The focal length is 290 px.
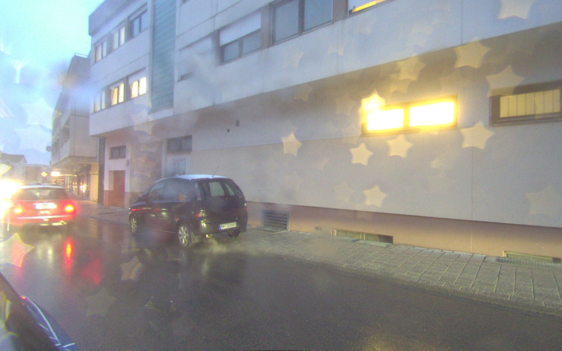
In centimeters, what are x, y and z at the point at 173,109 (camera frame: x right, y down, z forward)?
(-409, -250, 1159)

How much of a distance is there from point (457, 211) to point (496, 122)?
1.82 meters

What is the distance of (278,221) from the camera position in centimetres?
900

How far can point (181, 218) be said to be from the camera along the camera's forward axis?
6.50m

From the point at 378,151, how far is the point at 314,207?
91.8 inches

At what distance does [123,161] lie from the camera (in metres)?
16.5

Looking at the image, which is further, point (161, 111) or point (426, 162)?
point (161, 111)

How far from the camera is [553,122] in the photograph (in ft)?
16.7

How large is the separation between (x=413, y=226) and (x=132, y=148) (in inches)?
583

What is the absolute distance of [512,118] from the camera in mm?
5485

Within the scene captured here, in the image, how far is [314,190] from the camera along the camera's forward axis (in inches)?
324

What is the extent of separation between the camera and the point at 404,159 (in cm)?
668

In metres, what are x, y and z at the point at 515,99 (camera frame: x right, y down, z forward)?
(4.52, -1.38, 5.52)

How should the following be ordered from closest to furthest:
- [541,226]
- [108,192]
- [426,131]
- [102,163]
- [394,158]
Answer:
[541,226] → [426,131] → [394,158] → [108,192] → [102,163]

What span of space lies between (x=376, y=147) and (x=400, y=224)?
1840mm

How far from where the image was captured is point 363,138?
289 inches

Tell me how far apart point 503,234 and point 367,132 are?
341 cm

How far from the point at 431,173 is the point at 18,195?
10638 mm

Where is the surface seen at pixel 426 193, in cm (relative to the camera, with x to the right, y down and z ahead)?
(326, 40, 636)

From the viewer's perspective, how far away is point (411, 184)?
6.58m

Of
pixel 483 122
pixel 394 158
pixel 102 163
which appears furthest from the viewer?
pixel 102 163

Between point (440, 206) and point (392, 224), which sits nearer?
point (440, 206)

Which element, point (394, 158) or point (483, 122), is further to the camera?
point (394, 158)
